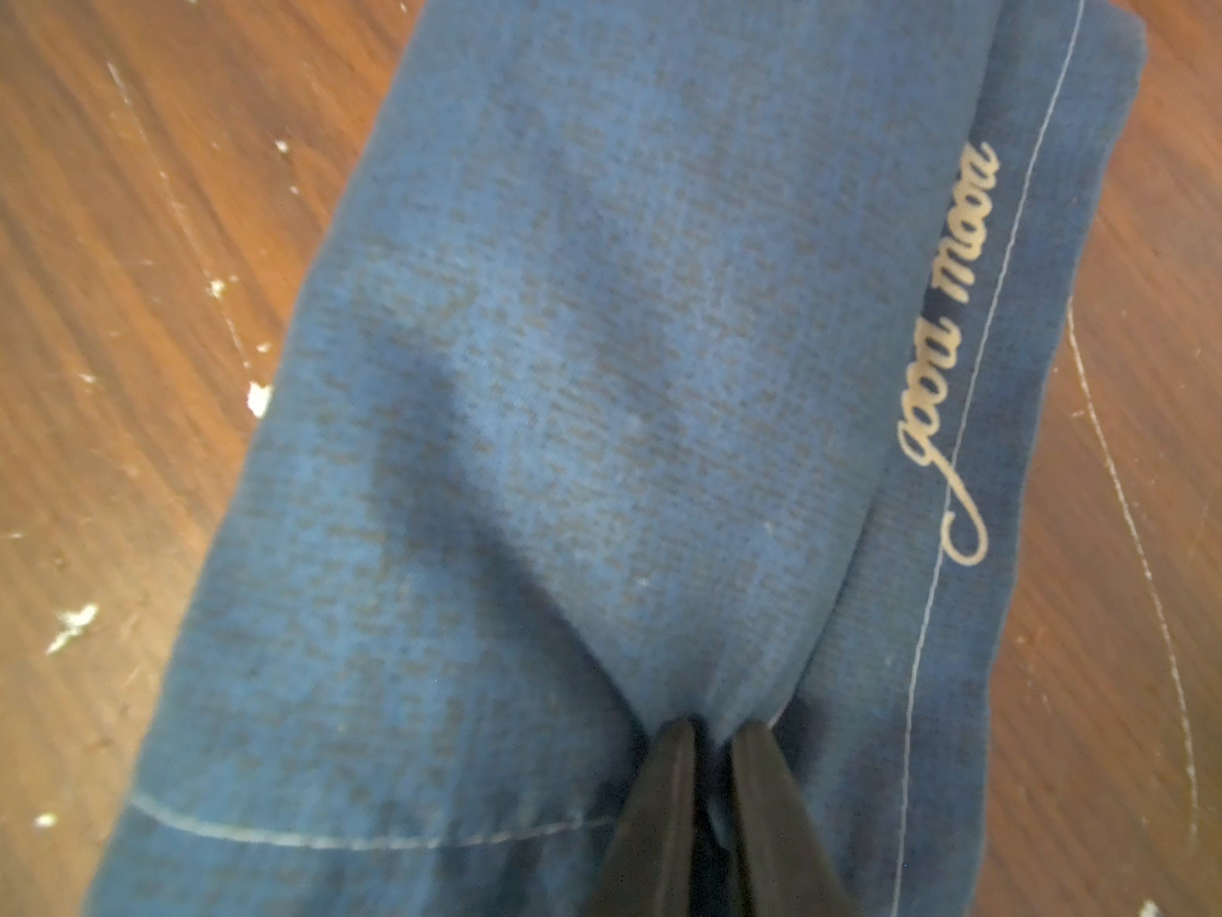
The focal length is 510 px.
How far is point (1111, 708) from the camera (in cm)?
12.1
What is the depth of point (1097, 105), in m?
0.131
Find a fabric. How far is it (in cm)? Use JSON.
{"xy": [601, 485], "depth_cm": 7.9}
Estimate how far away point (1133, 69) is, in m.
0.133
